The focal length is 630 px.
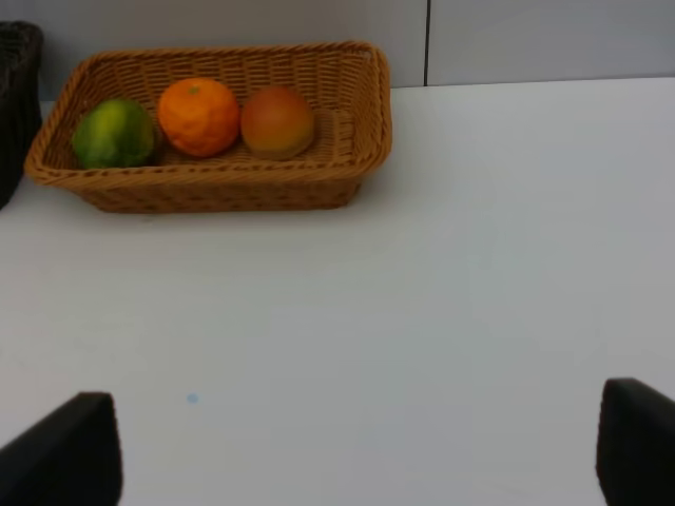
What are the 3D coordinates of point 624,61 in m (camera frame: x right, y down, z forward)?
(0.296, -0.201, 0.657)

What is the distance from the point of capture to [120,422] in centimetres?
43.2

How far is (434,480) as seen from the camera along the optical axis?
0.390 m

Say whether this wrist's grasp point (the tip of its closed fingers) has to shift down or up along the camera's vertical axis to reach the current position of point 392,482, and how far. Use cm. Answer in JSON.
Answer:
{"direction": "down", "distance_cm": 10.6}

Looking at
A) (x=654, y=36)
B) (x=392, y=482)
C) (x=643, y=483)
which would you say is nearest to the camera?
(x=643, y=483)

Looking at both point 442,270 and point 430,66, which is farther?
point 430,66

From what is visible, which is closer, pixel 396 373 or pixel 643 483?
pixel 643 483

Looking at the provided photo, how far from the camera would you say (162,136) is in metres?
0.613

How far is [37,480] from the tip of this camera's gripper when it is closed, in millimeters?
55

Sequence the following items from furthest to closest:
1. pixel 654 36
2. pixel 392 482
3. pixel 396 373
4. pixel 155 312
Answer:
1. pixel 654 36
2. pixel 155 312
3. pixel 396 373
4. pixel 392 482

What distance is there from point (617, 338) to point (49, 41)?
1.958ft

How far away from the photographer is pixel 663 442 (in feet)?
0.317

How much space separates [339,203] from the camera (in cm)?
55.5

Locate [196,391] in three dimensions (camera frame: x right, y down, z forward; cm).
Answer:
(-9.7, 9.3, 44.5)

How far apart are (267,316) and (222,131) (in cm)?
19.5

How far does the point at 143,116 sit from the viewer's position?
56.1 cm

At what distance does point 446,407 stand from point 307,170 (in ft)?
0.676

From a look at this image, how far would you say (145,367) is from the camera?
0.462 meters

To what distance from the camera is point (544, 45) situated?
646 mm

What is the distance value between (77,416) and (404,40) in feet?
1.986

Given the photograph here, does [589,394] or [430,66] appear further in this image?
[430,66]

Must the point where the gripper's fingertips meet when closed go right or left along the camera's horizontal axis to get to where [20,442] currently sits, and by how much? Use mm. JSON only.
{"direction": "left", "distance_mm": 52}

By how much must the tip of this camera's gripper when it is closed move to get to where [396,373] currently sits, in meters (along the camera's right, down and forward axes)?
(0.038, 0.050, 0.323)

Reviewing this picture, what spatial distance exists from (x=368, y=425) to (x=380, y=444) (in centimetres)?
1.5

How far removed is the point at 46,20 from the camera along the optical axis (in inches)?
24.97

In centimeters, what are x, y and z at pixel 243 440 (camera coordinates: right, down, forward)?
(-6.0, 11.9, 41.6)

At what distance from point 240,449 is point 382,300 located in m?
0.153
